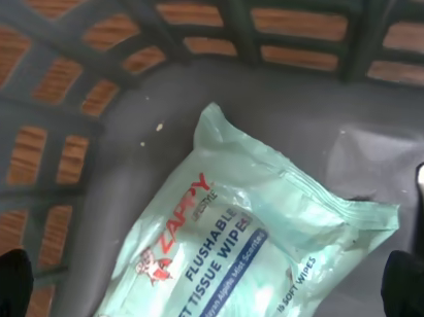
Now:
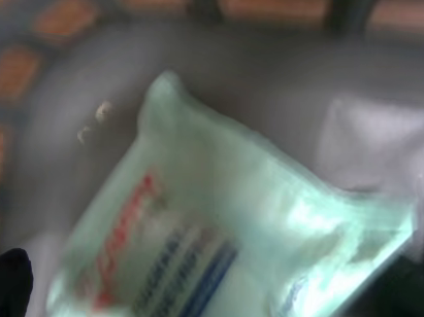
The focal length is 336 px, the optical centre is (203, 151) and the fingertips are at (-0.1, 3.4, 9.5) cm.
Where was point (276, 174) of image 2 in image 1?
[294, 184]
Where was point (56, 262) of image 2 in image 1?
[125, 237]
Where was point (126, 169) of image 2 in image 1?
[185, 170]
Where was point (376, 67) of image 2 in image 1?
[373, 105]
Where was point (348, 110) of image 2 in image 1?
[351, 136]
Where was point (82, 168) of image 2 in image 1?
[142, 170]
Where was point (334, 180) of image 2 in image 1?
[338, 191]
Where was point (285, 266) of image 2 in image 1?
[300, 251]
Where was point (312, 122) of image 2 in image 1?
[322, 145]
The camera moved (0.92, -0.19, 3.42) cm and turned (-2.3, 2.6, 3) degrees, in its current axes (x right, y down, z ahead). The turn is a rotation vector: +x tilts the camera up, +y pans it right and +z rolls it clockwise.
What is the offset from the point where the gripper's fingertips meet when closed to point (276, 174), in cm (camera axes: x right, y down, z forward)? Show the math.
Same point in image 1: (294, 184)
Lens distortion: small
Corrected for the turn = (294, 184) rotated by (2.3, -2.6, -3) degrees = (279, 166)
Shift in y = 166 - 174 = -8 px, too small to triangulate
Depth: about 9.8 cm
Right of the camera = (x - centre x) * depth / focal length = (276 - 203) * 9.8 / 336 = 2.1 cm
Down from the camera = (y - centre y) * depth / focal length = (174 - 151) * 9.8 / 336 = 0.7 cm
Offset = (right, down, depth) - fingertips = (2.1, 0.7, 9.8) - (-0.1, 3.4, 9.5) = (2.2, -2.7, 0.3) cm
Would the fingertips close on that exact spot? no
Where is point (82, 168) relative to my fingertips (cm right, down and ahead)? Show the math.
Same point in image 1: (142, 170)
Lens distortion: small
Corrected for the turn = (142, 170) rotated by (2.3, -2.6, -3) degrees = (127, 160)
Shift in x = 127 - 82 = 45 px
Pixels from centre = 127 - 203 = -76 px
Depth = (focal length * move right - pixels from centre * move ahead) / shift = (336 * 0.92 - (-76) * 3.42) / 45 = (309.12 - (-259.92)) / 45 = 569.04 / 45 = 12.6 cm
Right of the camera = (x - centre x) * depth / focal length = (82 - 203) * 12.6 / 336 = -4.5 cm
Down from the camera = (y - centre y) * depth / focal length = (168 - 151) * 12.6 / 336 = 0.6 cm
Offset = (right, down, depth) - fingertips = (-4.5, 0.6, 12.6) - (-0.1, 3.4, 9.5) = (-4.4, -2.8, 3.1) cm
Would the fingertips close on that exact spot? no
